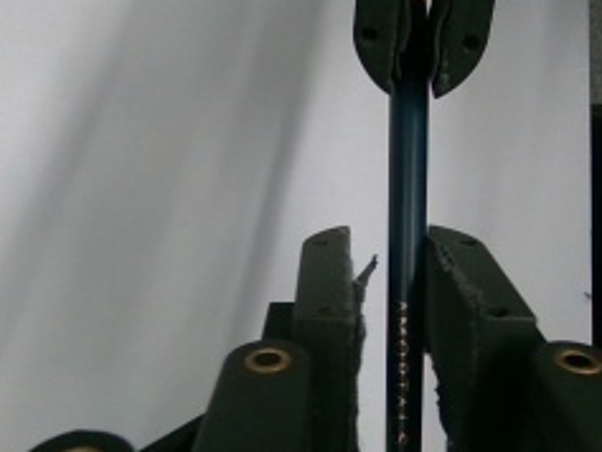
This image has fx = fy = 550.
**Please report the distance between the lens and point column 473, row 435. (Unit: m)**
Its depth is about 0.075 m.

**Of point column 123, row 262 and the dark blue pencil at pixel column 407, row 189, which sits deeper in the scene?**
That's point column 123, row 262.

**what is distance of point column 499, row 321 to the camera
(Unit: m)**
It's 0.072 m away.

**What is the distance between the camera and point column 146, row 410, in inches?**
About 7.2 in.

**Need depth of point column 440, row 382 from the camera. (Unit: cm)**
Roughly 8.6 cm from the viewpoint.

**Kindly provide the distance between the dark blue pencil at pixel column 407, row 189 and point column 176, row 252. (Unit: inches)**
It's about 4.9 in.

